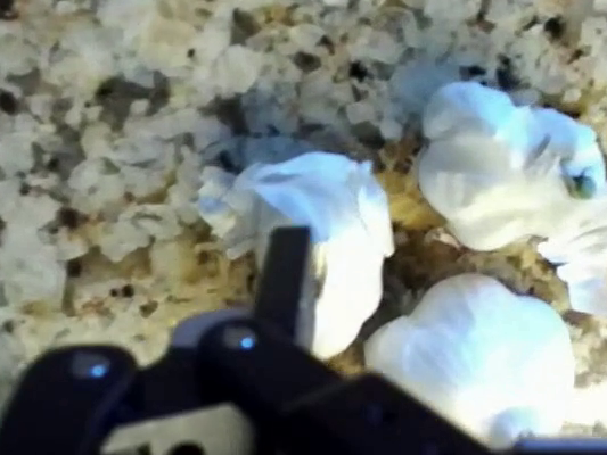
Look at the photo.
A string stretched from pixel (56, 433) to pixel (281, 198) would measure 131 mm.
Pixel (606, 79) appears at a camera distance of 239 mm.
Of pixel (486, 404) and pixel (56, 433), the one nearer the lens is pixel (56, 433).
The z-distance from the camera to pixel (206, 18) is 240 mm.
